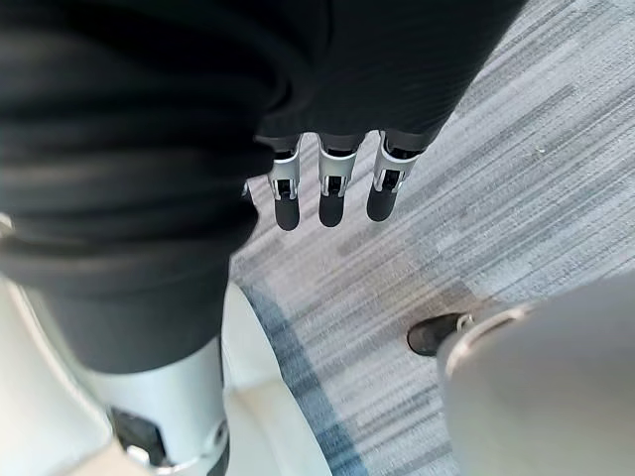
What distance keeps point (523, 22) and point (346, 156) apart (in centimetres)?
72.7

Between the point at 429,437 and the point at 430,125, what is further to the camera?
the point at 429,437

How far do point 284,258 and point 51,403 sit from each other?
0.46 meters

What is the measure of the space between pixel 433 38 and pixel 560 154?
0.64 metres

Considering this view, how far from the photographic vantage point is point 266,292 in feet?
2.17

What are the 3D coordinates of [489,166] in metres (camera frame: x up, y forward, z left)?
(0.158, 0.558, -0.334)

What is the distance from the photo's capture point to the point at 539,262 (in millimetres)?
504

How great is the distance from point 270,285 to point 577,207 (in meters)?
0.58

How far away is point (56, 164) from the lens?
4.0 cm

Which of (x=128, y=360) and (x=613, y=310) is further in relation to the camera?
(x=613, y=310)

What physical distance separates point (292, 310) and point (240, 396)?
0.799 ft

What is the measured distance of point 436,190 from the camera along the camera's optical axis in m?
0.58

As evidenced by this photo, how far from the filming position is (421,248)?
57.1 cm

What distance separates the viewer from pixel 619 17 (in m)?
0.53

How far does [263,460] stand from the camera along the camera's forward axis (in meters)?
0.36

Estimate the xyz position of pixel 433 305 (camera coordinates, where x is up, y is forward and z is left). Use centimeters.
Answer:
(-10.1, 54.6, -22.4)

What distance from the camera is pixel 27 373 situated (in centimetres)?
23.7

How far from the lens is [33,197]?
4.1cm

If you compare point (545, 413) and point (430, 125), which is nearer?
point (430, 125)

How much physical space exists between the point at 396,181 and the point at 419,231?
18.07 inches

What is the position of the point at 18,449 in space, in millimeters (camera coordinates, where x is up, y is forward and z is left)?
(-152, 221, 223)

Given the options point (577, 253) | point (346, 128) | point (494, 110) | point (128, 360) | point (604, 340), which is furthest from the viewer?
point (494, 110)

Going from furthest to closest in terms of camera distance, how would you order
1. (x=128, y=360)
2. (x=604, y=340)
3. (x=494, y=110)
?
(x=494, y=110)
(x=604, y=340)
(x=128, y=360)
